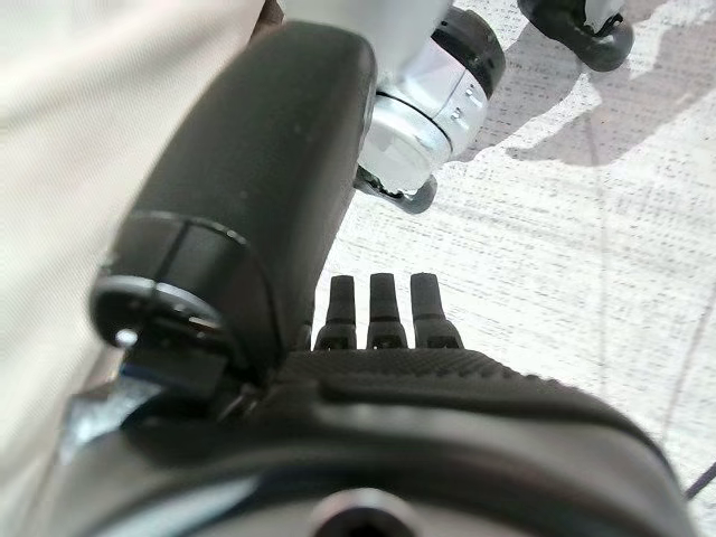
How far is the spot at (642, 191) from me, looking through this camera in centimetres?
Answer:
52.4 cm.
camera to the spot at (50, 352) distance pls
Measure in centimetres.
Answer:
39.5 cm.
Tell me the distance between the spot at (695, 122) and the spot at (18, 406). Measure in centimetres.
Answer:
100.5 cm.
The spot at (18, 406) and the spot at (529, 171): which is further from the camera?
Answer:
The spot at (529, 171).
